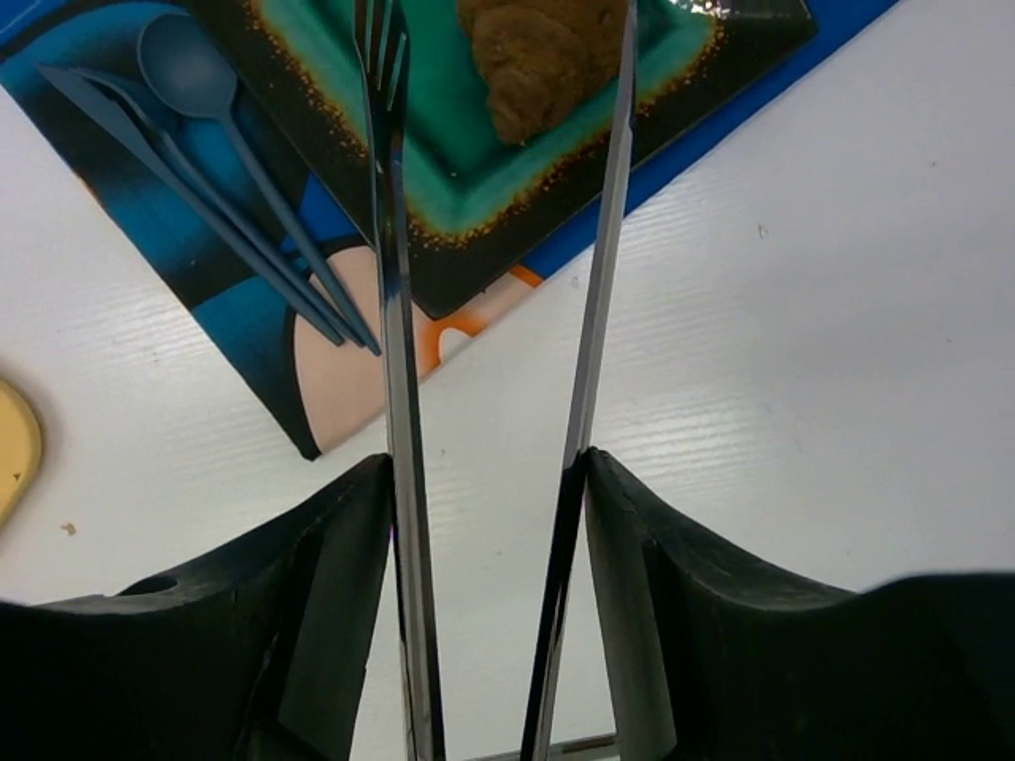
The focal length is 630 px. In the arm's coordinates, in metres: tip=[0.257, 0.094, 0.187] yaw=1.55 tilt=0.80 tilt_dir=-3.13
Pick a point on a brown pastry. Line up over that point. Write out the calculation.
Brown pastry: pixel (544, 54)
Going straight down, the gripper lands at: (513, 401)
Gap right in the picture ≈ 0.017 m
Gap up in the picture ≈ 0.142 m
Picture right, in the arm's axes = (cos(yaw), sin(yaw)) = (cos(1.55), sin(1.55)) = (0.021, 1.000)
Picture up, in the arm's axes = (-sin(yaw), cos(yaw)) = (-1.000, 0.021)
Move = gap right · picture right + gap up · picture up = 0.017 · (0.021, 1.000) + 0.142 · (-1.000, 0.021) = (-0.142, 0.020) m
Target = tip + move = (0.257, 0.094) + (-0.142, 0.020) = (0.115, 0.114) m
Length of the move = √((-0.142)² + 0.020²) = 0.143 m
Already lined up (within 0.02 m)? 0.143 ≥ 0.02, so no
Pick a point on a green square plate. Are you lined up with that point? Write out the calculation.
Green square plate: pixel (487, 198)
Going straight down, the gripper lands at: (513, 401)
Gap right in the picture ≈ -0.009 m
Gap up in the picture ≈ 0.093 m
Picture right, in the arm's axes = (cos(yaw), sin(yaw)) = (cos(1.55), sin(1.55)) = (0.021, 1.000)
Picture up, in the arm's axes = (-sin(yaw), cos(yaw)) = (-1.000, 0.021)
Move = gap right · picture right + gap up · picture up = -0.009 · (0.021, 1.000) + 0.093 · (-1.000, 0.021) = (-0.093, -0.007) m
Target = tip + move = (0.257, 0.094) + (-0.093, -0.007) = (0.164, 0.087) m
Length of the move = √((-0.093)² + (-0.007)²) = 0.093 m
Lined up (within 0.02 m)? 0.093 ≥ 0.02, so no
